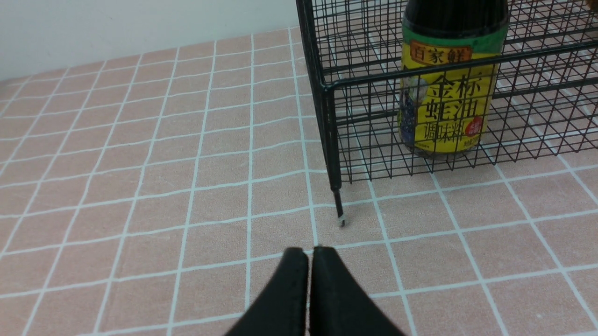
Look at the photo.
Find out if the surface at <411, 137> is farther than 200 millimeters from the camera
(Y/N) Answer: Y
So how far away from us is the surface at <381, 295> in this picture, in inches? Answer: Depth: 11.2 inches.
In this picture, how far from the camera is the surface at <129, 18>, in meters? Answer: Around 0.545 meters.
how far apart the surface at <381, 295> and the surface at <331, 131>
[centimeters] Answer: Straight line: 11.6 centimeters.
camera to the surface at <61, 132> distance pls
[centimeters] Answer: That's 47.5 centimeters.
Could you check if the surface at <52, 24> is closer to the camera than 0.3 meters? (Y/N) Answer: N
